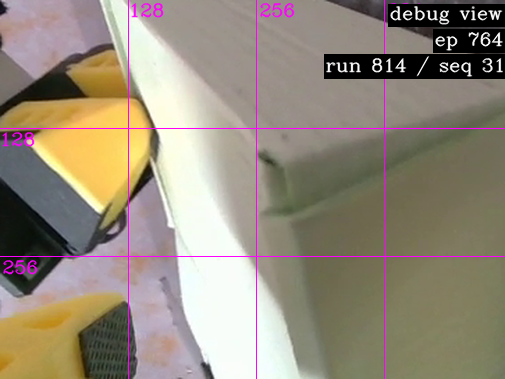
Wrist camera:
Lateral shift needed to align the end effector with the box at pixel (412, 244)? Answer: 1.0 centimeters to the right
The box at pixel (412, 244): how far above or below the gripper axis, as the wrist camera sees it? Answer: 2.6 centimeters up
